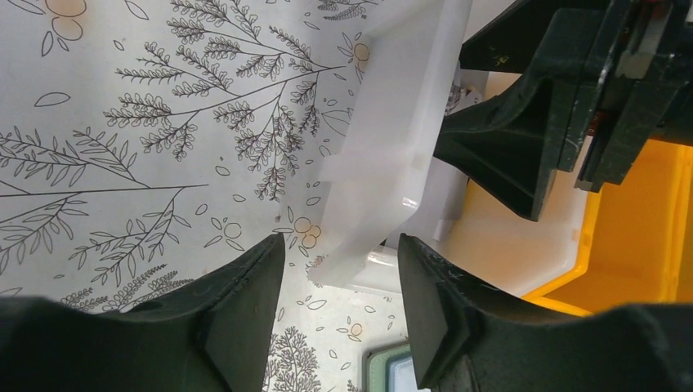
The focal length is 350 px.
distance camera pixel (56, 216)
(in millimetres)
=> 138 mm
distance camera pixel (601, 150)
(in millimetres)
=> 139 mm
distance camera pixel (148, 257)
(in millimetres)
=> 154 mm
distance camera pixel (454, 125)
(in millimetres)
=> 169 mm
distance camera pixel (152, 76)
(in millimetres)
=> 154 mm
